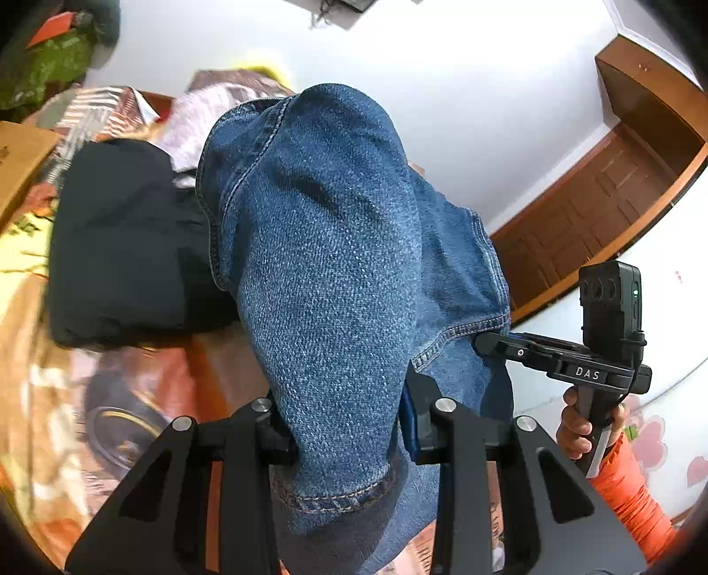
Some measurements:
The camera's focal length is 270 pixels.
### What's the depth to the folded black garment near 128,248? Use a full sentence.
The camera sees the folded black garment near 128,248 at a depth of 19.5 centimeters.

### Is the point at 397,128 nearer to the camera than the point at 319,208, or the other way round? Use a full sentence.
Of the two, the point at 319,208 and the point at 397,128, the one nearest the camera is the point at 319,208.

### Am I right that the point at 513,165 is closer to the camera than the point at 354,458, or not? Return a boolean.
False

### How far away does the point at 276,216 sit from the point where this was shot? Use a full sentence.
The estimated depth of the point at 276,216 from the camera is 8.5 centimeters.

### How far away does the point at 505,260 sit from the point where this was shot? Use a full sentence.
The range from the camera to the point at 505,260 is 198.9 centimeters.

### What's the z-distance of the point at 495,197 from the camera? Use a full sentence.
From the lens, the point at 495,197 is about 186.5 centimeters away.

